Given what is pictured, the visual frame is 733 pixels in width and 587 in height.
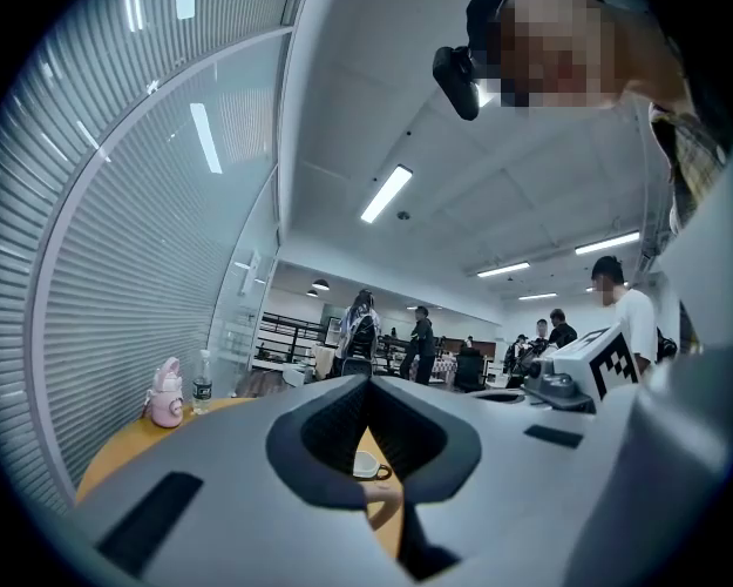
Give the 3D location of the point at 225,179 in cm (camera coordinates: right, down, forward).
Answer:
(-71.2, -57.8, 65.9)

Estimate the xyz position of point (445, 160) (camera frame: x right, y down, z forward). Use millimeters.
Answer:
(1179, -2005, 2153)

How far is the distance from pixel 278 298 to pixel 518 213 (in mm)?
6468

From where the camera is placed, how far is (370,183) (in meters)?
2.83

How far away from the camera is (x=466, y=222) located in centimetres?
335.0

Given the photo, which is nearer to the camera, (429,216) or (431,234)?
(429,216)

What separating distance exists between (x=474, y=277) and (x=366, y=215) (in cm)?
468.6

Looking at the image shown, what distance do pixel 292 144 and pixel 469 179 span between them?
8.644ft

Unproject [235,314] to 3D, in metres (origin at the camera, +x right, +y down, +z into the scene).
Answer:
(-1.257, 0.198, 1.465)

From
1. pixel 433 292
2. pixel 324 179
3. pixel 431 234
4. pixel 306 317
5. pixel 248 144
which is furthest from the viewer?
pixel 306 317

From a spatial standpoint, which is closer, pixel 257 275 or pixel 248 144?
pixel 248 144

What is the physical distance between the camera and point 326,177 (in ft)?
9.17

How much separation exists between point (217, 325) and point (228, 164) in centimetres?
107.4

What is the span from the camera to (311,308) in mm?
5549

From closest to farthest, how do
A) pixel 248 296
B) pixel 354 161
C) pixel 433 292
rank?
pixel 248 296
pixel 354 161
pixel 433 292

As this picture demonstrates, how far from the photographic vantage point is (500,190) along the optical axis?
92.17 inches

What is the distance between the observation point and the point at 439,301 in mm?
4732

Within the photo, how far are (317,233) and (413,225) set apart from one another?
2.15 metres

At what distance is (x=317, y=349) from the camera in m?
2.56

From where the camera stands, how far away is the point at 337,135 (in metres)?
1.98

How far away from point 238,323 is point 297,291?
3.84 meters

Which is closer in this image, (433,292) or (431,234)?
(431,234)

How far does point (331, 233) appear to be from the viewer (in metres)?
3.65
